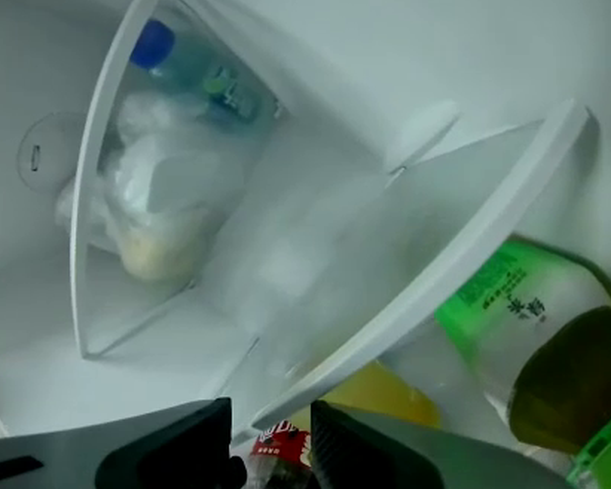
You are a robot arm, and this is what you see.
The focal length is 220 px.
[request] how far apart pixel (323, 211) and the plastic bag at (155, 185)
[reply] 9.6 in
[request] how far apart pixel (243, 257) and pixel (341, 79)
[reply] 13.0 in
[request] how far apart pixel (210, 403) and pixel (116, 211)
[reply] 11.9 in
[request] how far apart pixel (274, 223) and pixel (140, 275)
[reply] 9.2 in
[request] If you measured from the camera, would pixel (323, 211) or the plastic bag at (155, 185) be closer?
[reply] the plastic bag at (155, 185)
[request] From the camera, how far is pixel (116, 211)?
[reply] 9.7 in
